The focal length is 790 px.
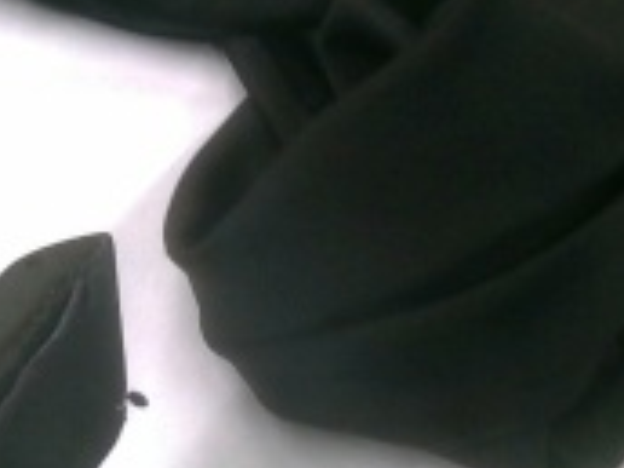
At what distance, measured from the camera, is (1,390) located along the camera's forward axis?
0.069 meters

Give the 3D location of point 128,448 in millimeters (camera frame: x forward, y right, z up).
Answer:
(141, -33, -38)

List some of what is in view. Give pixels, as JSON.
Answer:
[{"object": "folded cloth", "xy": [502, 270]}]

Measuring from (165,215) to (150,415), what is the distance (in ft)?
0.141

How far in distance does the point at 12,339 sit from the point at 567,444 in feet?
0.324

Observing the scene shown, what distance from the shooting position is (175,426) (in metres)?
0.143

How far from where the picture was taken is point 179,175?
0.171 meters

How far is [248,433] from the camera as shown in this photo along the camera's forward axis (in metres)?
0.142

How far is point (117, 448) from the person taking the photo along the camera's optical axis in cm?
14.1

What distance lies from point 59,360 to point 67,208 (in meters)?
0.091

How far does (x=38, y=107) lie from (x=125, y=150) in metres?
0.024

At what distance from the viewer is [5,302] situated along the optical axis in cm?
8.1

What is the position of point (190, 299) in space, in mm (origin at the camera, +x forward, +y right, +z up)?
(154, -23, -13)

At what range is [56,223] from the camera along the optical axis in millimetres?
163

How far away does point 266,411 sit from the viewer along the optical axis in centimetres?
14.0
